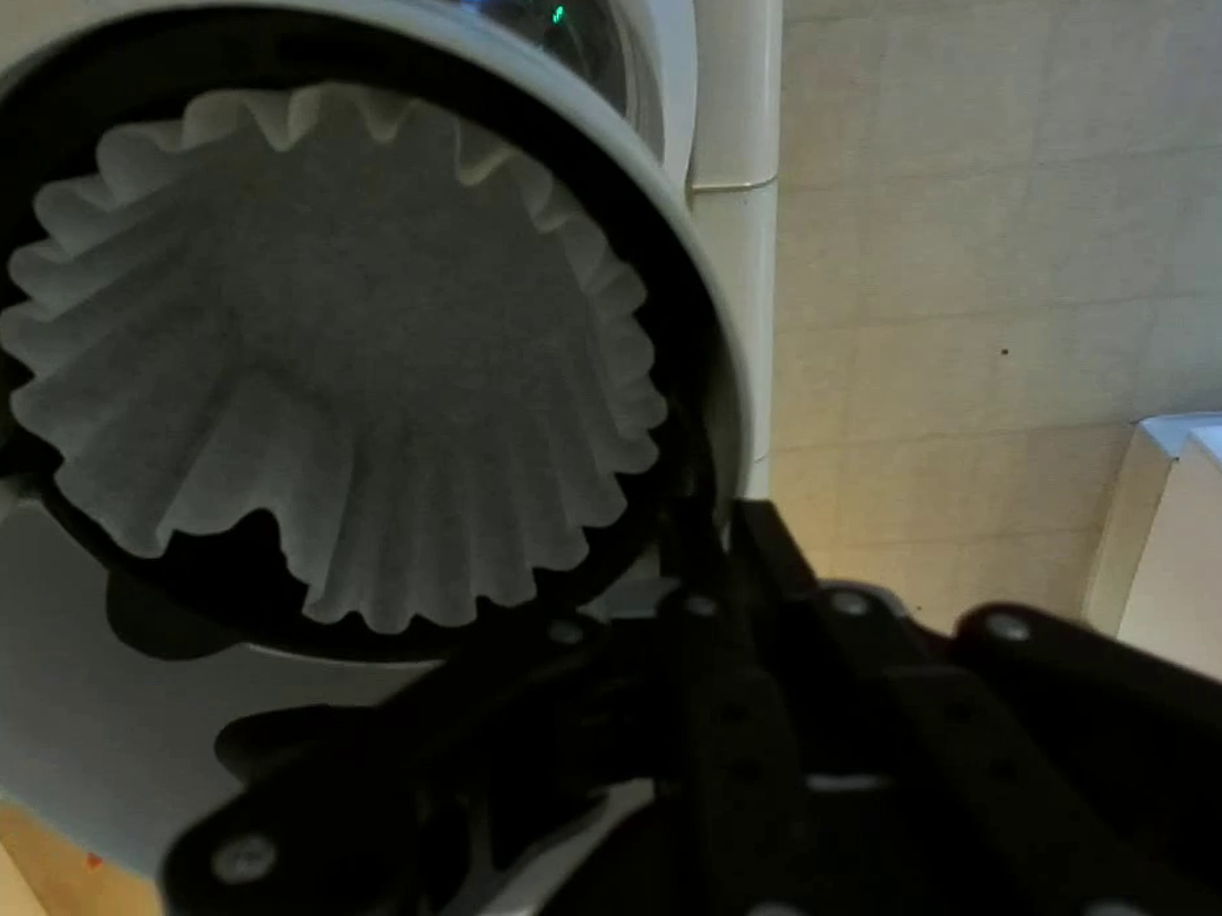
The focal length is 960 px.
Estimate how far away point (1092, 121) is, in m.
1.301
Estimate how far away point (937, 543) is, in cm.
173.9
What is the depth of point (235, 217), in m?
0.199
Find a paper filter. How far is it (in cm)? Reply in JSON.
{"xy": [360, 300], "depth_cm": 21.9}
